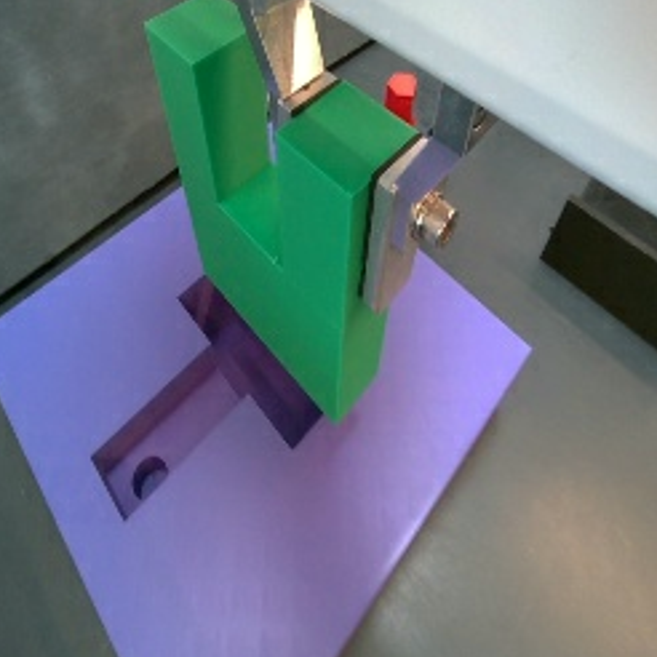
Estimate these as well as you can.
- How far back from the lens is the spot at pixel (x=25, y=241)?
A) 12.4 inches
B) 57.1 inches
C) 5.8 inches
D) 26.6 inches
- A)
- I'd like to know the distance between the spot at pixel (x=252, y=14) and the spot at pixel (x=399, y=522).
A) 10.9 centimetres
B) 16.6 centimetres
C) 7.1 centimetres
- B)
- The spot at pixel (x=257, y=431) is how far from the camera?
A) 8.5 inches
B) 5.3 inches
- A)
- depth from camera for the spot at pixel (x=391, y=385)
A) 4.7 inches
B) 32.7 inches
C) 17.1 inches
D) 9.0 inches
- D)
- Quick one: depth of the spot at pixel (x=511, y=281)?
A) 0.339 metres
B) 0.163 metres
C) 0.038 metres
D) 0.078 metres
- A)
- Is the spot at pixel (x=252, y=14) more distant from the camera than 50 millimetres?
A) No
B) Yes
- B)
